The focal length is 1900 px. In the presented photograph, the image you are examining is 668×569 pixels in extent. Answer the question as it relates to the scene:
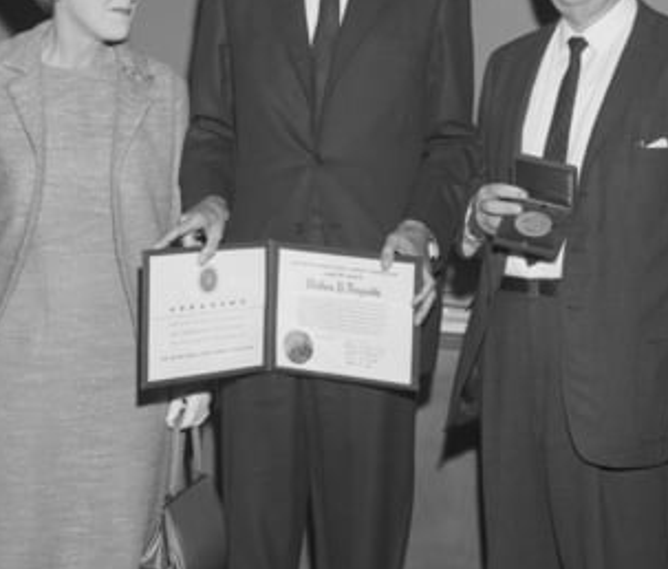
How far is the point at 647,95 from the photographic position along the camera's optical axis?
3882mm

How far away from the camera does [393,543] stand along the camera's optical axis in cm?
416

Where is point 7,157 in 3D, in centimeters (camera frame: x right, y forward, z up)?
(-69, 400, 27)

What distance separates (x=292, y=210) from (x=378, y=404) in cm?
46

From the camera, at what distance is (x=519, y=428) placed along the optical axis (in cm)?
402

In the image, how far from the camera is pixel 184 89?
166 inches

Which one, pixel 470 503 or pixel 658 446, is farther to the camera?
pixel 470 503

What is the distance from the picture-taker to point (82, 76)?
4.04m

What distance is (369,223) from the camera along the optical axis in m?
4.07

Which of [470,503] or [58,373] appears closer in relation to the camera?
[58,373]

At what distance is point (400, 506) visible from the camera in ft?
13.7

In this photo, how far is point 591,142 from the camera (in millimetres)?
3902

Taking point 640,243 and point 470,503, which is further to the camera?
point 470,503

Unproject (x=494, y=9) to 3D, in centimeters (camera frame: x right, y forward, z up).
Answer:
(41, 488, 70)

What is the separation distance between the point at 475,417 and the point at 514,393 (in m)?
0.16

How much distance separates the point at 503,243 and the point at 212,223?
2.01 feet

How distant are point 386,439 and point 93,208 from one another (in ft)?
2.62

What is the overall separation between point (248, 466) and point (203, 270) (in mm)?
482

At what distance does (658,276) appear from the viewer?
3885 millimetres

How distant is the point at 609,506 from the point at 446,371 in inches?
46.2

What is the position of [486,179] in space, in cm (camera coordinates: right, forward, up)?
(33, 414, 23)
